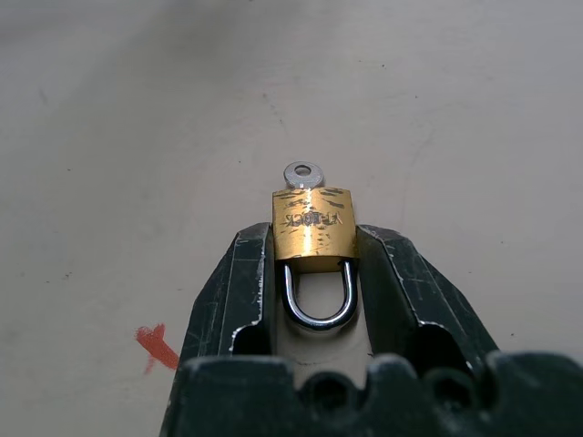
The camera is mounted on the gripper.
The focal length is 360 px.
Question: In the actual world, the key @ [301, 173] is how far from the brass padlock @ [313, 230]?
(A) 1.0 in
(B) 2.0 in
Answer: (A) 1.0 in

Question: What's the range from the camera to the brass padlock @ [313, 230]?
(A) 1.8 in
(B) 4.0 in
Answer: (B) 4.0 in

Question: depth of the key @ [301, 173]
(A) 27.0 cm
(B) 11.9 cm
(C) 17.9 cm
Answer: (B) 11.9 cm

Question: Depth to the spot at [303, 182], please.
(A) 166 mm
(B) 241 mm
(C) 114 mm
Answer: (C) 114 mm

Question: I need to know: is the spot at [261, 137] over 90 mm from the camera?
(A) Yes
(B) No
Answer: (A) Yes

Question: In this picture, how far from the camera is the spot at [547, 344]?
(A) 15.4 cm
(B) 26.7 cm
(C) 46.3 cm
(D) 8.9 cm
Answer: (D) 8.9 cm

